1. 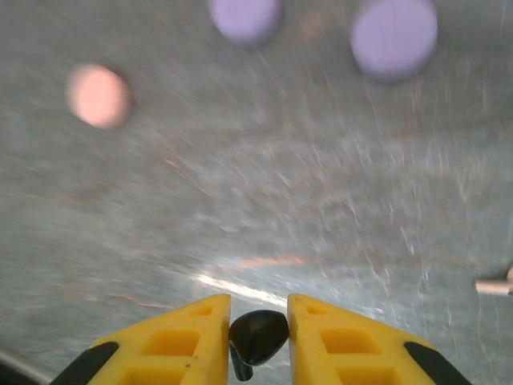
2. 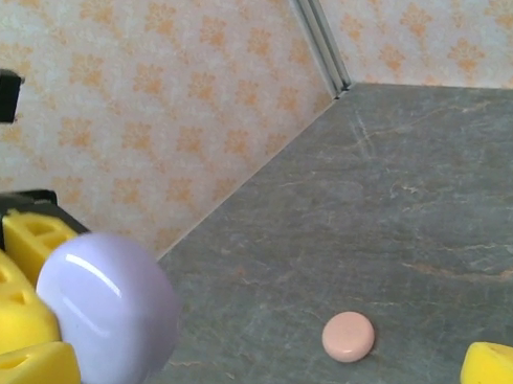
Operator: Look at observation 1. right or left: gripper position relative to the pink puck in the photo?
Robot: Right.
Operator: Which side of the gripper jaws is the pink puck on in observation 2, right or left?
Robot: Right.
